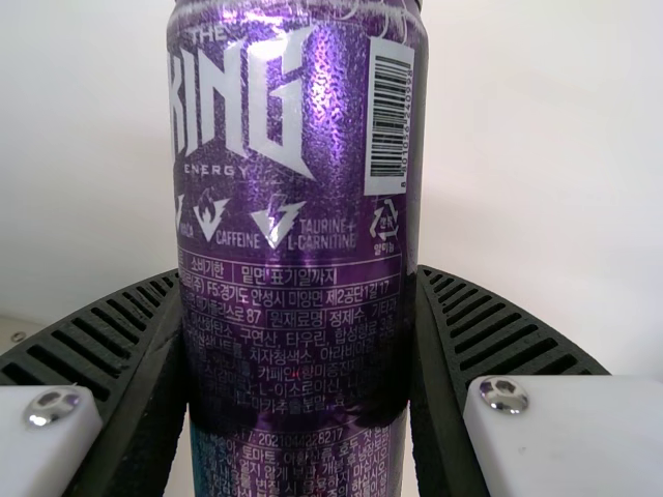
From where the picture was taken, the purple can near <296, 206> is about 0.077 m away.
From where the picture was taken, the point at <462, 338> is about 0.088 m away.
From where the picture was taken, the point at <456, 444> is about 0.066 m away.
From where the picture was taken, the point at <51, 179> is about 0.315 m away.
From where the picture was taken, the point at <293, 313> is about 0.080 m away.
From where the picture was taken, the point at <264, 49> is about 0.072 m away.
